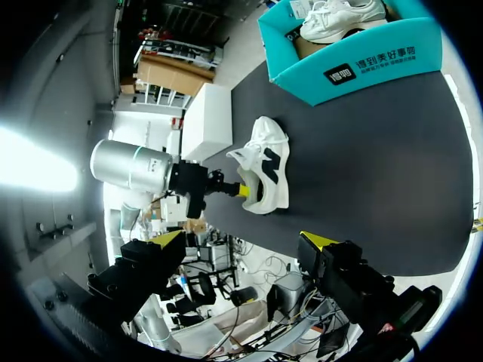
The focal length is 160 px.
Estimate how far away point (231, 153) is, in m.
0.384
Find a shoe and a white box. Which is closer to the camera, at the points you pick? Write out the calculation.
Shoe: pixel (262, 158), depth ~ 41.2 cm
White box: pixel (207, 126), depth ~ 62.4 cm
Depths: 41.2 < 62.4
Closer: shoe
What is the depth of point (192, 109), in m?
0.776
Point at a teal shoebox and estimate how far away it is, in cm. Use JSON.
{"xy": [326, 75], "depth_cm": 22.8}
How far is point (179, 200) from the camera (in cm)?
394.6
